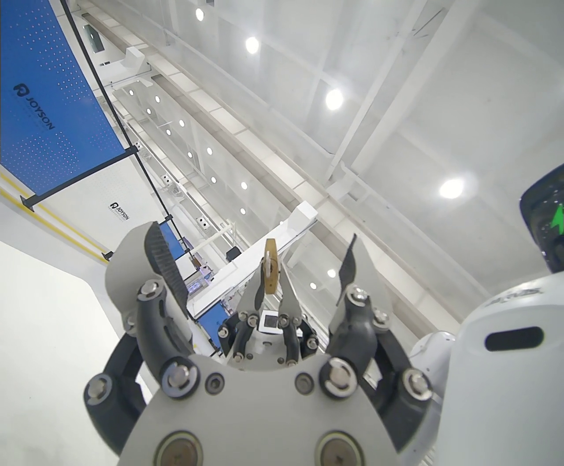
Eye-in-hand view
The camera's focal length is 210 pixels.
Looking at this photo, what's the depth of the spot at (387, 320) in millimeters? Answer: 89
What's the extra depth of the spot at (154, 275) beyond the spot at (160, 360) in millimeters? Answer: 27
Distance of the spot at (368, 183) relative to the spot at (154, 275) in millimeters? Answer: 4898
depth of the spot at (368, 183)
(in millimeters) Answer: 4344
